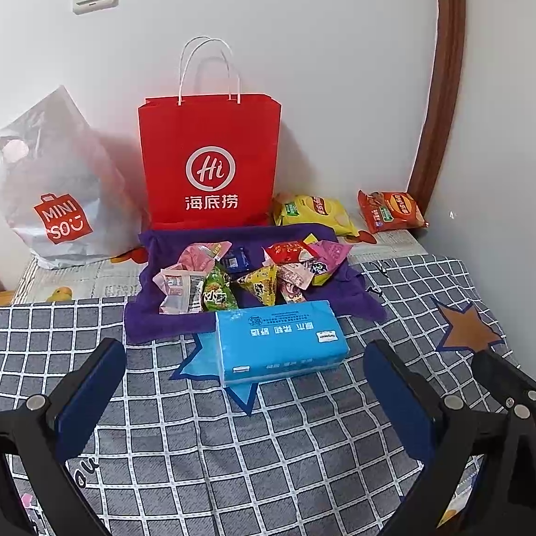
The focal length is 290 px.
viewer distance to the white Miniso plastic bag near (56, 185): 0.371m
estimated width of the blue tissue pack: 0.093m
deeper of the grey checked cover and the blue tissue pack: The blue tissue pack
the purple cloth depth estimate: 0.446m
